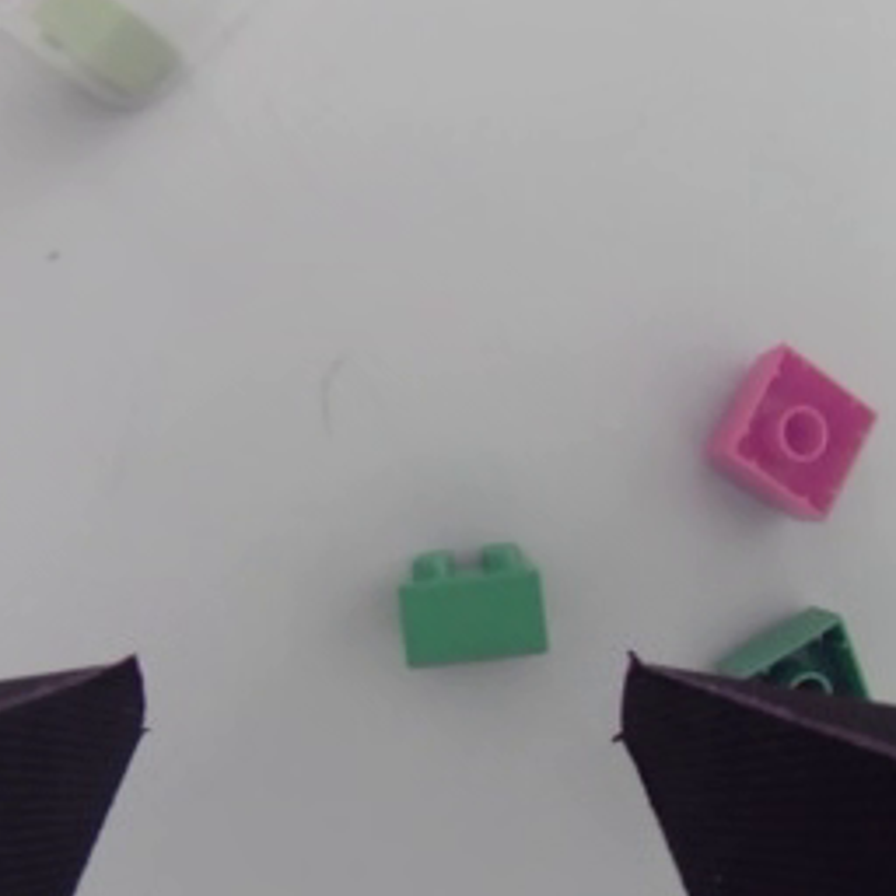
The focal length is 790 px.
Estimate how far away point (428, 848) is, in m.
0.199
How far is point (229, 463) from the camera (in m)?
0.208
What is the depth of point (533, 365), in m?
0.199
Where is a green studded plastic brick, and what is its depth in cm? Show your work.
Pixel: (470, 607)
Edges: (399, 614), (542, 597)
Span in the image = √((542 - 399)² + (614 - 597)²) = 144 px
Actual span ≈ 3.1 cm
Depth = focal length · actual span / span in the image = 790 · 3.1 / 144 = 17.0 cm
